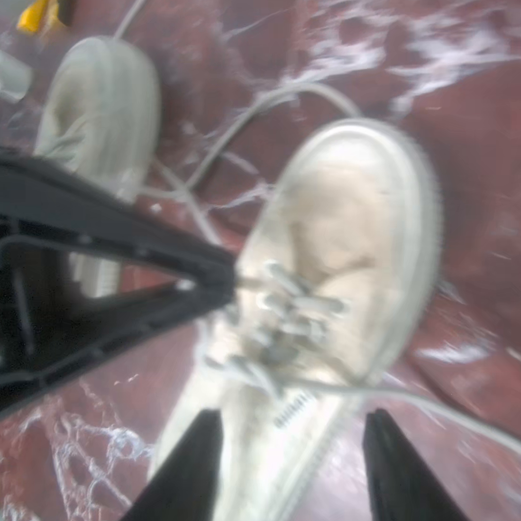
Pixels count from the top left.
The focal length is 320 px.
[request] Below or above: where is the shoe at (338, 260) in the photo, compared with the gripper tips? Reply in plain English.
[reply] The shoe at (338, 260) appears above the gripper tips in the photo.
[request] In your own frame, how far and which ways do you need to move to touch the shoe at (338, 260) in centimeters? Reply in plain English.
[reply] The move is 2.4 centimeters to the right, 0.3 centimeters up and 8.8 centimeters forward.
